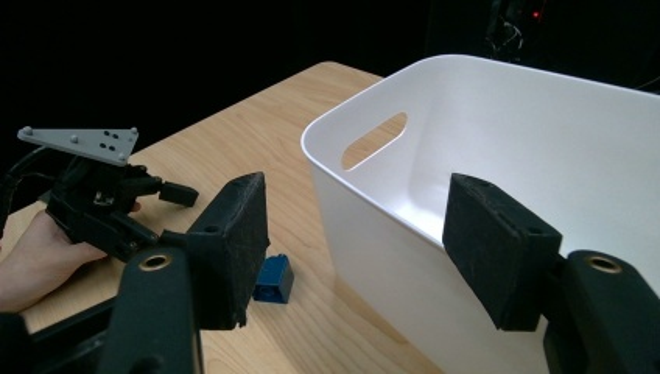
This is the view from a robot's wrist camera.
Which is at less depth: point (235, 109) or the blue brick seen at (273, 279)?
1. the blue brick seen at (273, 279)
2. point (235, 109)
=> 1.
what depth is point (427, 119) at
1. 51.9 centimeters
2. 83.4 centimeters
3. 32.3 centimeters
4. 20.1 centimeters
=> 3.
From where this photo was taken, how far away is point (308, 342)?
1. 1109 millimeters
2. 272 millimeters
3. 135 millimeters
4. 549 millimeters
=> 2.
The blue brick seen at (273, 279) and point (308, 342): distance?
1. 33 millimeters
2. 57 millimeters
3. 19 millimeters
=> 2.
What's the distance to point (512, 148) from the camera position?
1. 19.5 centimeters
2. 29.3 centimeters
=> 2.
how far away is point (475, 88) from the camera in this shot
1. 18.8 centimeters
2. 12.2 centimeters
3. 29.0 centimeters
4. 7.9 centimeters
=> 3.
